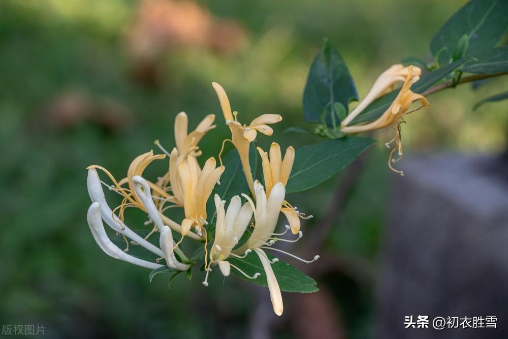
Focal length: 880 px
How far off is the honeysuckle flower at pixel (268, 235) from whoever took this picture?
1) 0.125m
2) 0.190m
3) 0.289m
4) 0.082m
3
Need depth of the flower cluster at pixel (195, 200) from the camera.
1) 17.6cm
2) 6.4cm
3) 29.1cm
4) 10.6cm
3
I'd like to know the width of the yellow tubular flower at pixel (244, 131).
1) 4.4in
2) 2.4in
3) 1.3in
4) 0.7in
4
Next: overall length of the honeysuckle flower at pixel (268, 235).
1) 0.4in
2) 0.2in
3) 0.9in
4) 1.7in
4
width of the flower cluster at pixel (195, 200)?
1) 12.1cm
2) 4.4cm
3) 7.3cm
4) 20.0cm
3
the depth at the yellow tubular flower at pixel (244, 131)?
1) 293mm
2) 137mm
1
